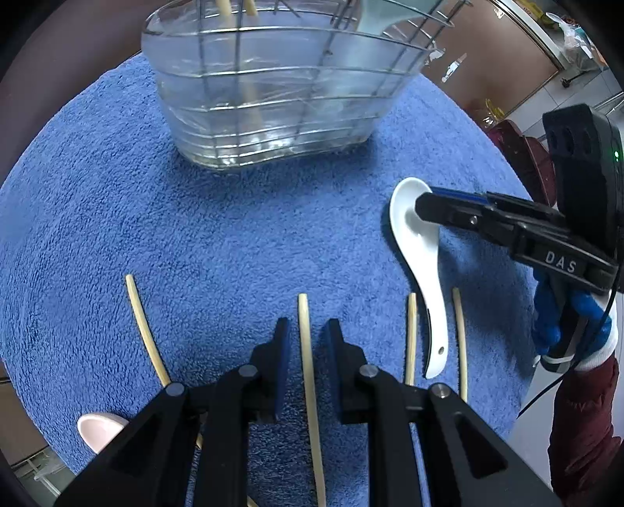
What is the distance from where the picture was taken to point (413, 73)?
8.5 cm

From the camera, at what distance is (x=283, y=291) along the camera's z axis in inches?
4.84

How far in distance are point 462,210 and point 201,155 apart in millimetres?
135

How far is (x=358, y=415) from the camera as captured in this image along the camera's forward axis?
0.062 meters

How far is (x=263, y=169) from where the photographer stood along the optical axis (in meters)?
0.134

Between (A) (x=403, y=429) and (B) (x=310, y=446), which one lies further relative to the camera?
(B) (x=310, y=446)

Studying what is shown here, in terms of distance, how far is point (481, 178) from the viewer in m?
0.192

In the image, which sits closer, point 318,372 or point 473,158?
point 318,372

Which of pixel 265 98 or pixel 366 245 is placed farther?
pixel 366 245

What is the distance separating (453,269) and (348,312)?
0.091 metres

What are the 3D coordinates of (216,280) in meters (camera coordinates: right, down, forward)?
(-0.047, 0.010, 0.116)

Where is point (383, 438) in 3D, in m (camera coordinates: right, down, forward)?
(0.019, 0.044, 0.046)

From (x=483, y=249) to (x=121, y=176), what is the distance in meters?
0.281

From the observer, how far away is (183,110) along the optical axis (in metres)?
0.077

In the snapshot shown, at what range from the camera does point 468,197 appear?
0.126 m

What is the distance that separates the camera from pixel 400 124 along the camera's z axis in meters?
0.175

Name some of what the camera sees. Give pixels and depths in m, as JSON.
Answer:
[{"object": "chopstick", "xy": [308, 363], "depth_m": 0.111}]

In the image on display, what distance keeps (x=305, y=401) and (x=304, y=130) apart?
0.466 ft
